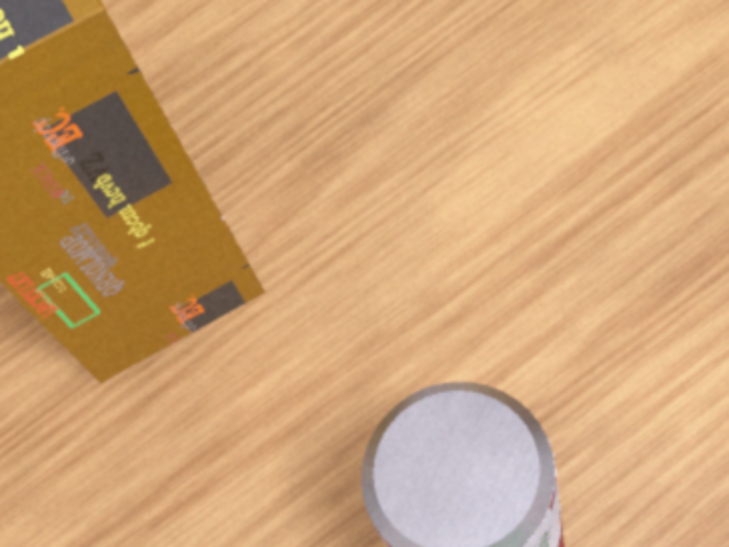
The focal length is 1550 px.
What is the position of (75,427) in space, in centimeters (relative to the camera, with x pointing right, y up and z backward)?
(-10.7, -5.7, -58.1)

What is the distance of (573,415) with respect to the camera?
555mm

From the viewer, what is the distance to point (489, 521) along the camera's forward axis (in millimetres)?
409

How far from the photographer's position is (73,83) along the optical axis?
42.5 centimetres

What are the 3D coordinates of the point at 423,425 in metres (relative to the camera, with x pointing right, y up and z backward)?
(0.016, -0.042, -0.422)

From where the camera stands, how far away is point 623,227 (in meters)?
0.579

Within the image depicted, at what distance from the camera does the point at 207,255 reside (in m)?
0.543

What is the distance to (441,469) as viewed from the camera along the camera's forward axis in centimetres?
41.6

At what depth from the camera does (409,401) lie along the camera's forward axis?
1.399 feet

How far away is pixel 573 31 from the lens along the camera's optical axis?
2.012 feet

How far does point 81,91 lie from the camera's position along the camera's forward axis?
0.430 metres

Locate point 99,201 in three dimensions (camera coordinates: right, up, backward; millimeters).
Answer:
(-81, 22, -480)
